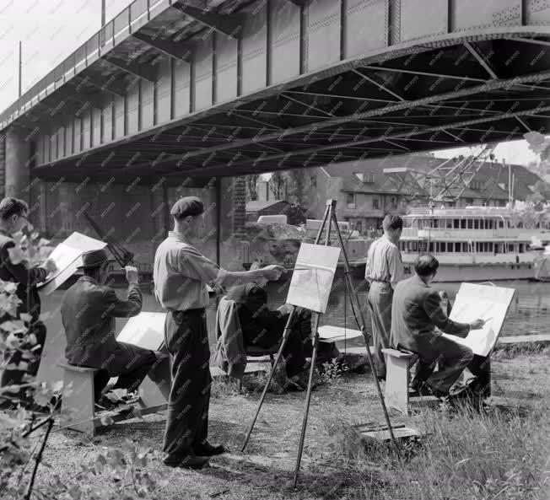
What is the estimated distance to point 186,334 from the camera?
184 inches

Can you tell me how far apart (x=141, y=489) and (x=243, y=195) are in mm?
36970

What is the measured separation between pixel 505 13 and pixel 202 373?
502 centimetres

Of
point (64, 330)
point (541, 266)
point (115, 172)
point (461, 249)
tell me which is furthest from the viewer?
point (461, 249)

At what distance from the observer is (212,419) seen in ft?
19.6

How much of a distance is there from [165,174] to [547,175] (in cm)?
3220

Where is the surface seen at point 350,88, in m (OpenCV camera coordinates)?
(1.51, -3.25, 12.82)

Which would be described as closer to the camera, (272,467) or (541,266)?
(541,266)

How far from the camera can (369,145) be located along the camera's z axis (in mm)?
20172

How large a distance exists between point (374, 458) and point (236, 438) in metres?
1.25

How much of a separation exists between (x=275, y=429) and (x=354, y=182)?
59985 mm

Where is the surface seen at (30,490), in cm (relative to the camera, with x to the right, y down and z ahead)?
(-91, 89, 237)

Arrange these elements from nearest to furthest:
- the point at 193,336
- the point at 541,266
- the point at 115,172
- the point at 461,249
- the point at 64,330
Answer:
the point at 541,266
the point at 193,336
the point at 64,330
the point at 115,172
the point at 461,249

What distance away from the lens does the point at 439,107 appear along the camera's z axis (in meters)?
12.9

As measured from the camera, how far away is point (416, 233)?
134ft

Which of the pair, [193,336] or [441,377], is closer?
[193,336]

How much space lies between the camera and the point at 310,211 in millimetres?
64438

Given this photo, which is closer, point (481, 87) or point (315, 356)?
point (315, 356)

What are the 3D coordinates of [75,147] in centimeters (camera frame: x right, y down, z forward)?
(-714, -368, 2289)

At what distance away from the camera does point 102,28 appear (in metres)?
16.2

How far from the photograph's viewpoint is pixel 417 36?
321 inches

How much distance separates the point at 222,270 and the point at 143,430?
6.23 ft

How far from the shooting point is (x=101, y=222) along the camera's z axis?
34.7 metres
